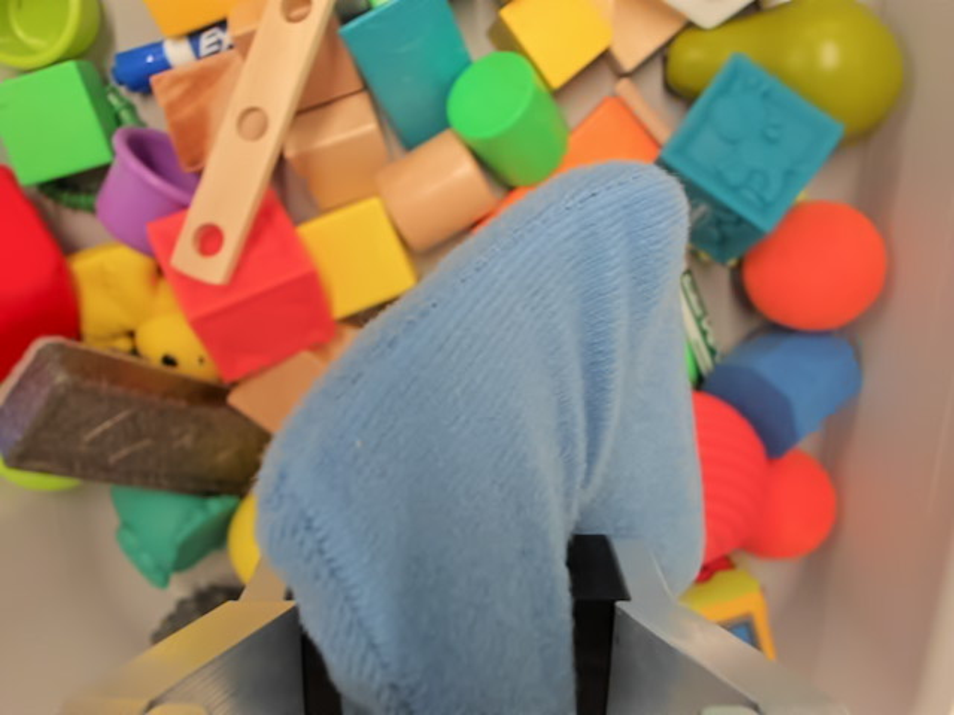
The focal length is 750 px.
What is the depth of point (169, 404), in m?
0.337
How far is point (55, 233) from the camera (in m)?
0.382
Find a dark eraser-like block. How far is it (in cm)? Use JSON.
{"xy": [127, 425], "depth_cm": 33.1}
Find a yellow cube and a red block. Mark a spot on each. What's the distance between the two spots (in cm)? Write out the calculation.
Yellow cube: at (355, 253), depth ≈ 34.4 cm
Red block: at (246, 283), depth ≈ 30.9 cm
Difference in the image plane ≈ 4.2 cm
Depth difference = 34.4 - 30.9 = 3.5 cm
Distance = sqrt(difference in the image plane^2 + depth difference^2) = sqrt(4.2^2 + 3.5^2) = 5.5 cm
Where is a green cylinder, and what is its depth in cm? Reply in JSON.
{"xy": [509, 116], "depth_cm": 32.0}
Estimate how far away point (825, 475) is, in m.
0.389
